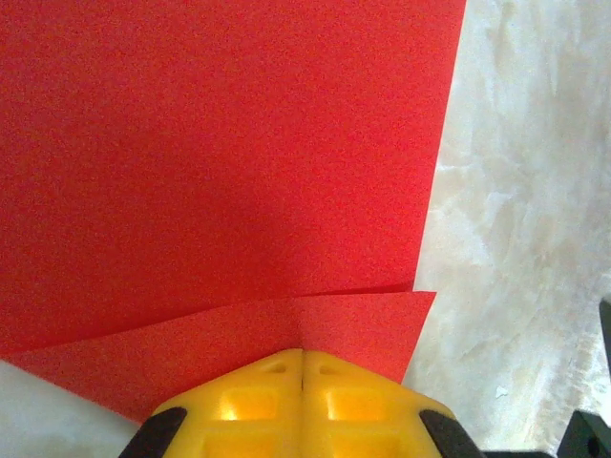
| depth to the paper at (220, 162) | 7.2 centimeters. |
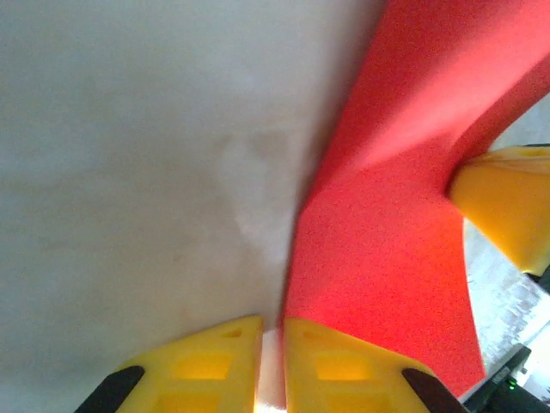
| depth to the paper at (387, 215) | 10.9 centimeters. |
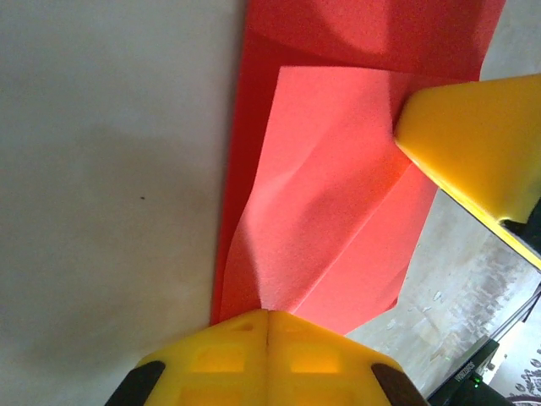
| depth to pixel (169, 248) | 6.6 centimeters. |
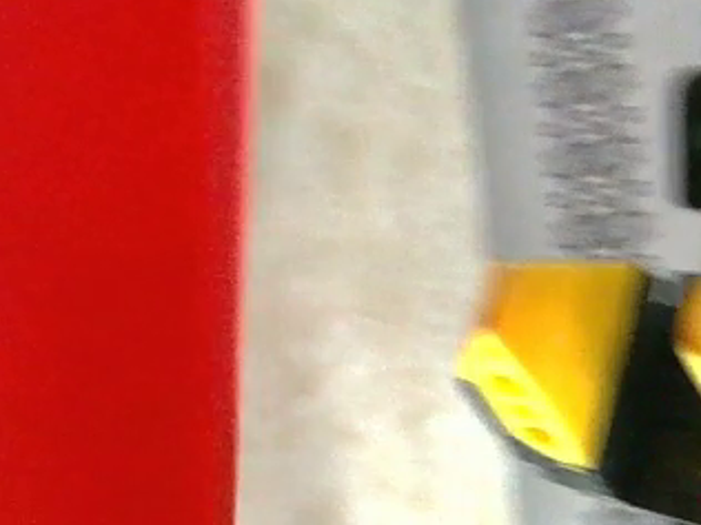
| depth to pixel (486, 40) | 77.7 centimeters. |
